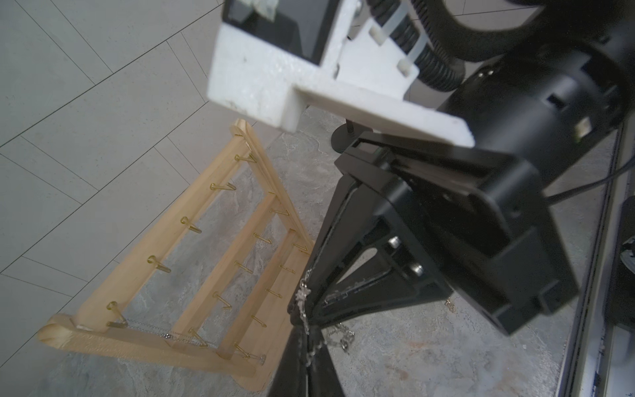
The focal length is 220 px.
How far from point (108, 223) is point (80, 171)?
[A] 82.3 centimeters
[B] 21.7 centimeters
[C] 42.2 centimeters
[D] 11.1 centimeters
D
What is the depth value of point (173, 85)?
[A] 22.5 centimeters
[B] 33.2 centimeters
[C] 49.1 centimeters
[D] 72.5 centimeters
C
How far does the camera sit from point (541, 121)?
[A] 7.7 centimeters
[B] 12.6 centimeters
A
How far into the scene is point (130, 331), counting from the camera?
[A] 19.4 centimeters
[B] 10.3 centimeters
A
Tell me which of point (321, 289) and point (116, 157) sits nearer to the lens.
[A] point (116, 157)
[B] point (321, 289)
B
